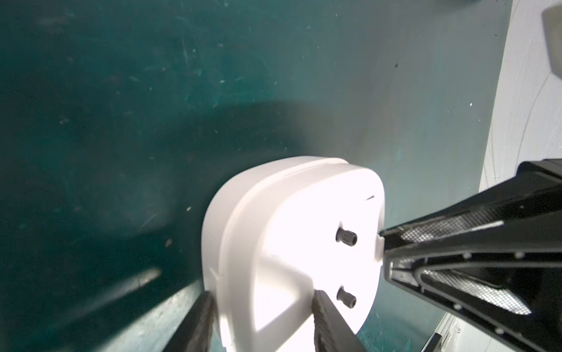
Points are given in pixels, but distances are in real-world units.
### I'd like to know the distance between point [431, 0] and point [537, 62]. Round it.
About 41 cm.

### How far back from the lens is point [537, 62]? Round it.
Estimated at 45 cm.

### how far away is point [536, 54] from the camera in this shot
Round it.
45 cm or so.

### Could you estimate how far point [448, 179] is from the camera? Round it.
The camera is 34 cm from point [448, 179].

### Distance, point [448, 179] to point [266, 265]? Round it.
36 cm

### Which is nearer to the camera, would you say: point [431, 0] or point [441, 64]?
The nearer one is point [431, 0].

### What's the distance to point [115, 197] from the camera position? Round it.
The depth is 7 cm.

### Range to point [266, 265]? Round it.
Point [266, 265] sits about 8 cm away.

